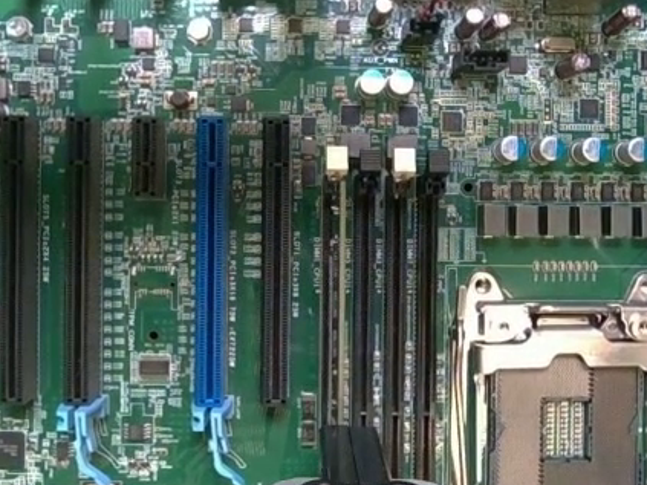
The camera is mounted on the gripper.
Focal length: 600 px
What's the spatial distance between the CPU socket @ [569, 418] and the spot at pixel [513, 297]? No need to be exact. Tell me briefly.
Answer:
Best guess: 4 cm.
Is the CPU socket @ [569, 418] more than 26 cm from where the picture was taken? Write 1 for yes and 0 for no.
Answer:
0
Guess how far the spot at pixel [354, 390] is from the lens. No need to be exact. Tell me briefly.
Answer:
That's 20 cm.
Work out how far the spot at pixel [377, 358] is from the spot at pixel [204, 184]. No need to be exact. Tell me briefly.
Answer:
It comes to 8 cm.
